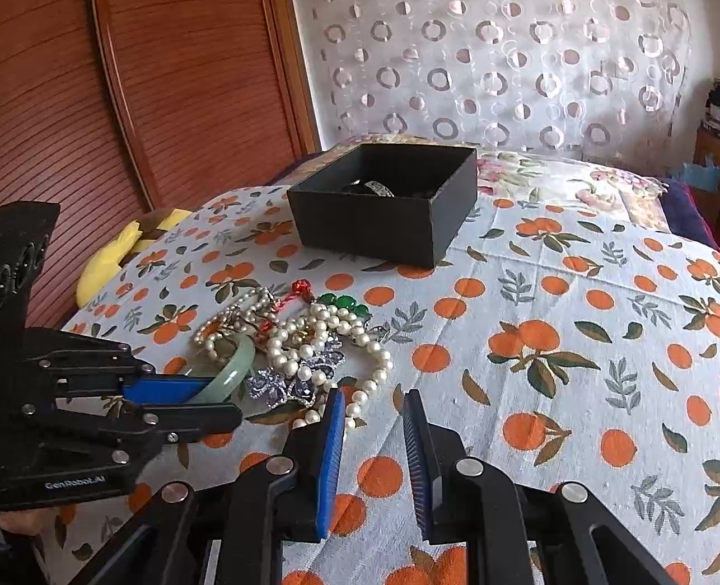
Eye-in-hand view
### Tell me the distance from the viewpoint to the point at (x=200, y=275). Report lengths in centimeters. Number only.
31.3

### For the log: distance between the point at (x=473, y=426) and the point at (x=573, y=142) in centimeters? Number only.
209.3

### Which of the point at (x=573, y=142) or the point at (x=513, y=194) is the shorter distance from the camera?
point at (x=513, y=194)

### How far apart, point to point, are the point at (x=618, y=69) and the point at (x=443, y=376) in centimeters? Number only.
209.7

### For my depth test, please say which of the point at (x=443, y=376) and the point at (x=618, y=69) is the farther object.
point at (x=618, y=69)

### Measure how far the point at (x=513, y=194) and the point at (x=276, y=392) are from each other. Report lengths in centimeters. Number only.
96.3

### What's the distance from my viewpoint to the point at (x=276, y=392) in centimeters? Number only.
17.2

